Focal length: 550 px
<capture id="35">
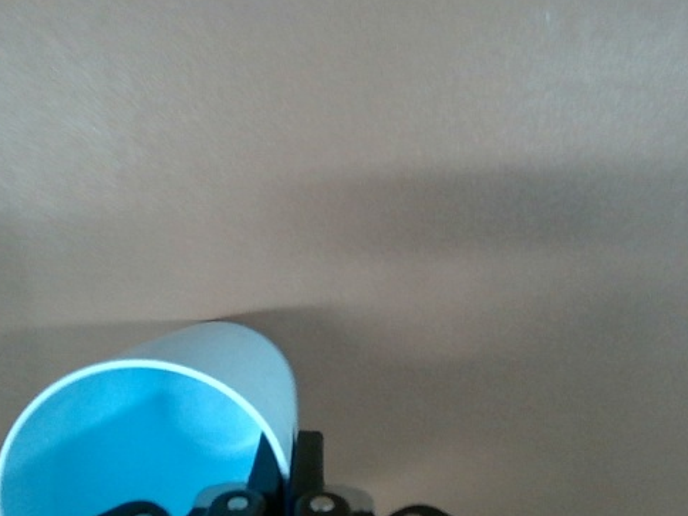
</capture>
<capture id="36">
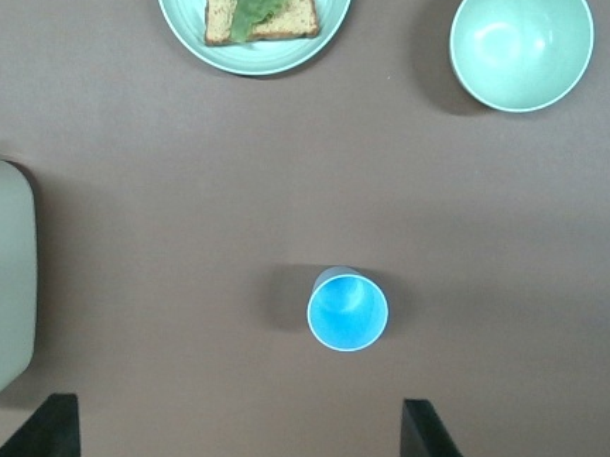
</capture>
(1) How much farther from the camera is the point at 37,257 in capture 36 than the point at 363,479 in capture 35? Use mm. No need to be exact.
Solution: 371
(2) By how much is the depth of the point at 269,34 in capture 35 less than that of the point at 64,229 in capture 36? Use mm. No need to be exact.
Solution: 401
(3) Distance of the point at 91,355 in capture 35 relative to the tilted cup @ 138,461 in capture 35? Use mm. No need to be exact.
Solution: 46
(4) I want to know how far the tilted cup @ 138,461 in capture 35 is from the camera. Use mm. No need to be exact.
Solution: 184
